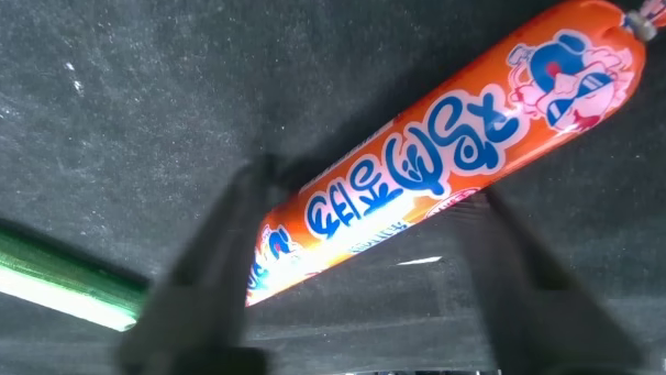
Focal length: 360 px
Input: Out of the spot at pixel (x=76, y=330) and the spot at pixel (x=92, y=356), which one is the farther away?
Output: The spot at pixel (x=92, y=356).
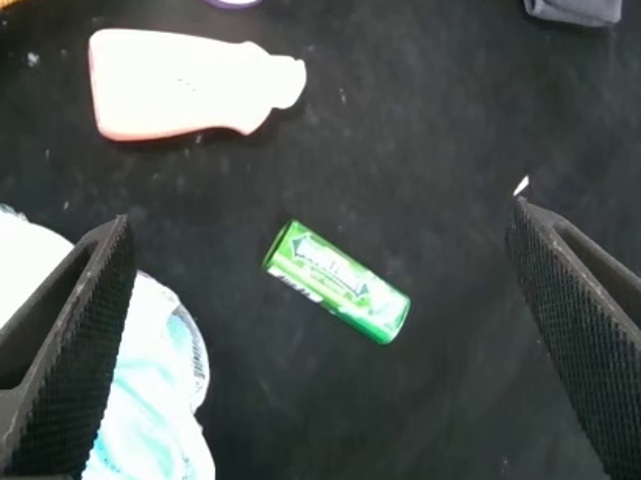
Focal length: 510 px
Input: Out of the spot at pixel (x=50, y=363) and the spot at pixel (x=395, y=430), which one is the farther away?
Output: The spot at pixel (x=395, y=430).
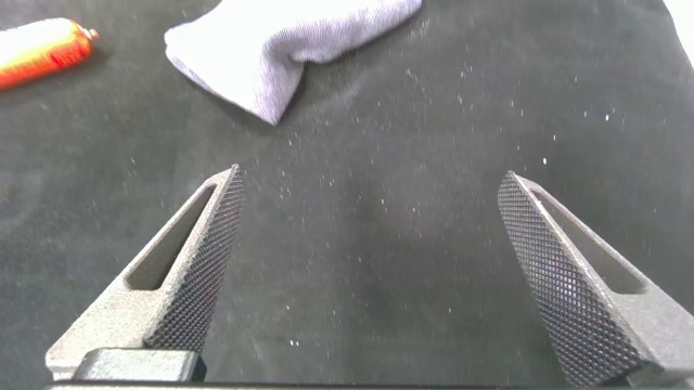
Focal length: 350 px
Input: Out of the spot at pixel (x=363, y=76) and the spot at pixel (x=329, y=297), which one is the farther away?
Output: The spot at pixel (x=363, y=76).
